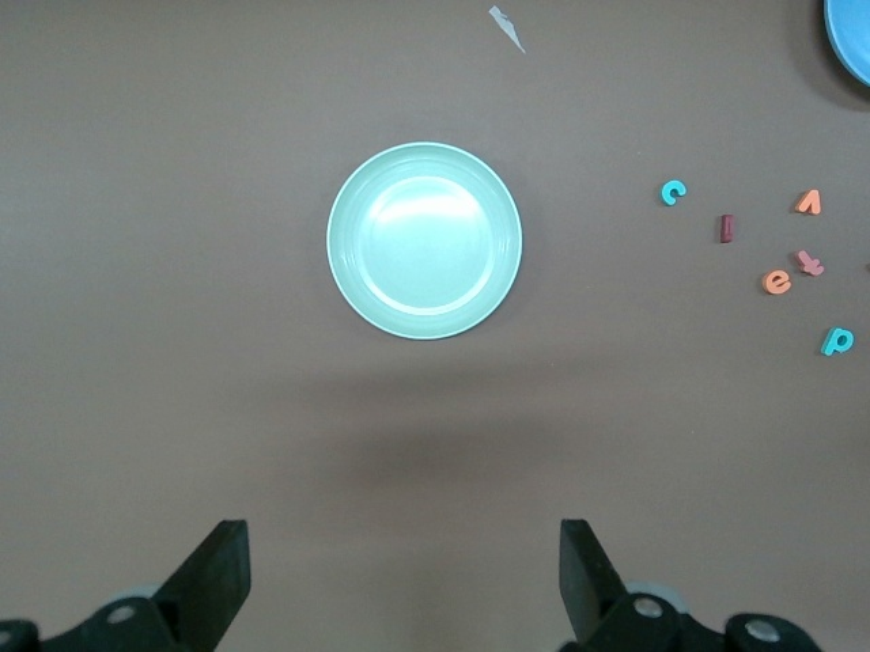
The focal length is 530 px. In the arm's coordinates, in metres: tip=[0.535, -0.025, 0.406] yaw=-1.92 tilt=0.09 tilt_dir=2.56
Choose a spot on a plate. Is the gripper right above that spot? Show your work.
Plate: at (424, 234)
Going straight down, the gripper lands at: (437, 324)
Offset right in the image ≈ -0.012 m
Offset up in the image ≈ 0.094 m
Image right, in the arm's axes = (cos(yaw), sin(yaw)) = (cos(-1.92), sin(-1.92)) = (-0.342, -0.940)
Image up, in the arm's axes = (-sin(yaw), cos(yaw)) = (0.940, -0.342)
Move = offset right · image right + offset up · image up = -0.012 · (-0.342, -0.940) + 0.094 · (0.940, -0.342) = (0.092, -0.021) m
New position = tip + move = (0.535, -0.025) + (0.092, -0.021) = (0.627, -0.046) m
Distance to move = √(0.092² + (-0.021)²) = 0.094 m
Lined up (within 0.02 m)? 0.094 ≥ 0.02, so no
